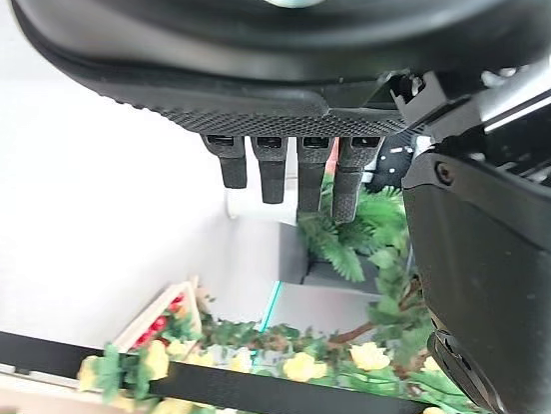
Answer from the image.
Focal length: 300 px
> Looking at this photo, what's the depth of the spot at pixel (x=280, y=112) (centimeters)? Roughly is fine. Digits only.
6
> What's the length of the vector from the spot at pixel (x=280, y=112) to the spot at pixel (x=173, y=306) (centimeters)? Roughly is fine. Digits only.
135
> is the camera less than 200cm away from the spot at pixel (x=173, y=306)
yes
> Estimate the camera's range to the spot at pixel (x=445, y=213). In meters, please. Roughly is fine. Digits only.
0.07
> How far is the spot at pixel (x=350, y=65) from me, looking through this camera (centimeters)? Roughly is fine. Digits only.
5
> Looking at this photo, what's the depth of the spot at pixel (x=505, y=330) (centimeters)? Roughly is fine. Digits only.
6
